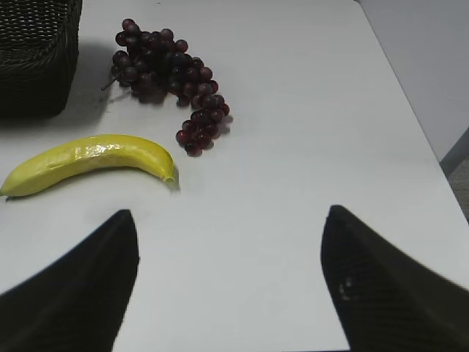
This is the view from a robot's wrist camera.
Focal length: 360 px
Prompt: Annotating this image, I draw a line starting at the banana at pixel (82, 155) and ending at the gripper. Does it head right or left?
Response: right

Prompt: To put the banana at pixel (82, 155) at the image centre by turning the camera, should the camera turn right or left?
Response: left

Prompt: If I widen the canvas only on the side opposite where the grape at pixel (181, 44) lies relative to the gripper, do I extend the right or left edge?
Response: right

